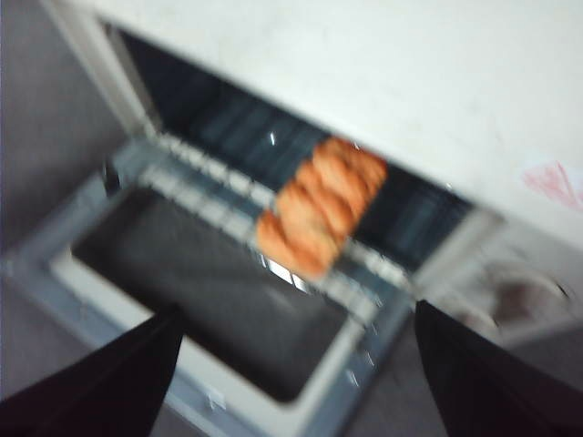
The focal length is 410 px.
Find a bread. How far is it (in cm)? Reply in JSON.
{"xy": [320, 208], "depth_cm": 26.3}
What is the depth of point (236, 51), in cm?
20.2
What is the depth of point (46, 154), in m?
0.416
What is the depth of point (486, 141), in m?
0.177
